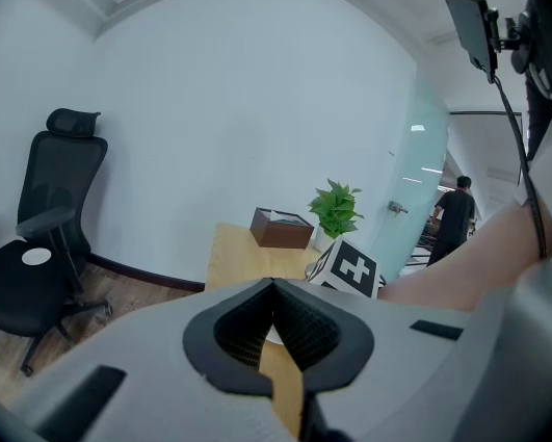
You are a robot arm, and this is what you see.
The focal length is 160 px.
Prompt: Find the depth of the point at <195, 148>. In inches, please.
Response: 28.6 in

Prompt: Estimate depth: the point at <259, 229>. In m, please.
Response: 0.542 m

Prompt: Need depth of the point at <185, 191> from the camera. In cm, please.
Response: 80.2 cm

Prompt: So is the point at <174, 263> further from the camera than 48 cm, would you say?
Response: yep

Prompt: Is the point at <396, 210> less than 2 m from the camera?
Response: yep

